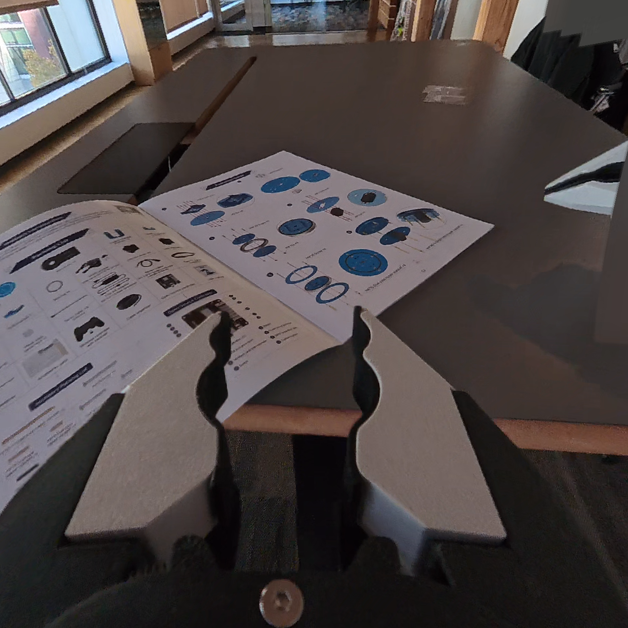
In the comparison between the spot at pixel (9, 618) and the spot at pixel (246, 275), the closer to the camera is the spot at pixel (9, 618).
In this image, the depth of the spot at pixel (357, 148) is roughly fifty-one centimetres.
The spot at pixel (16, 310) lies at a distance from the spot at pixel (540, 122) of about sixty-eight centimetres.
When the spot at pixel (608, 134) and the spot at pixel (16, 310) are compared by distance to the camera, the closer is the spot at pixel (16, 310).
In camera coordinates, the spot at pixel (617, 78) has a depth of two hundred seventy-four centimetres.
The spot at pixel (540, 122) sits fifty-eight centimetres from the camera.
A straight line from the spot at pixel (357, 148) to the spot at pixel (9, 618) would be fifty-four centimetres long.
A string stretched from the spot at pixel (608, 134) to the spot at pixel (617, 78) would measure three hundred three centimetres.
